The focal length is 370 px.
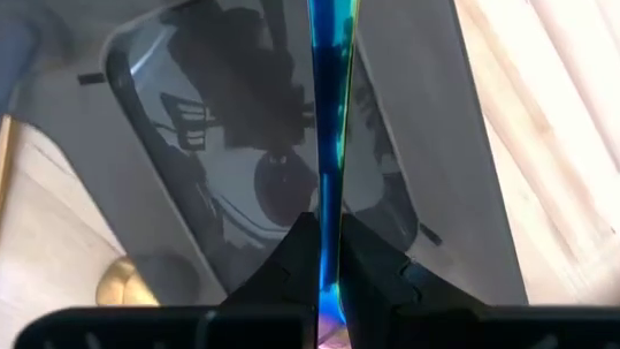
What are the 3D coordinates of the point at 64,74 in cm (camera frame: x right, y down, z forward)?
(-12.1, -4.9, 17.7)

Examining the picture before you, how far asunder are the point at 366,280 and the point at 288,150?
136 millimetres

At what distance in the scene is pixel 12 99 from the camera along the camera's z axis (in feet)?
0.574

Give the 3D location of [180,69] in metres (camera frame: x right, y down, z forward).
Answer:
(-0.066, -0.053, 0.185)

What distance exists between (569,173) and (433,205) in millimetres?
93

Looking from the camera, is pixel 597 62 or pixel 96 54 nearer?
pixel 96 54

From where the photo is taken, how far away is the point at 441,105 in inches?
8.36

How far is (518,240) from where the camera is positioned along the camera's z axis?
249mm

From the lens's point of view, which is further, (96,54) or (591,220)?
(591,220)

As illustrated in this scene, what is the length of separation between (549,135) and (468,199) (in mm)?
63

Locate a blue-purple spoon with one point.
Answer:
(330,105)

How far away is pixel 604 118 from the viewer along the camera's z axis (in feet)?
0.764

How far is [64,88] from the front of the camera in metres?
0.179

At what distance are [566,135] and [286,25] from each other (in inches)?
7.21

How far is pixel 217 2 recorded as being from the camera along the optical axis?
17.9 centimetres

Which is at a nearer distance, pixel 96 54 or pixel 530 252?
pixel 96 54

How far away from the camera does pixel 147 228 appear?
0.207 meters

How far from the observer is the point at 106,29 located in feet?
0.573
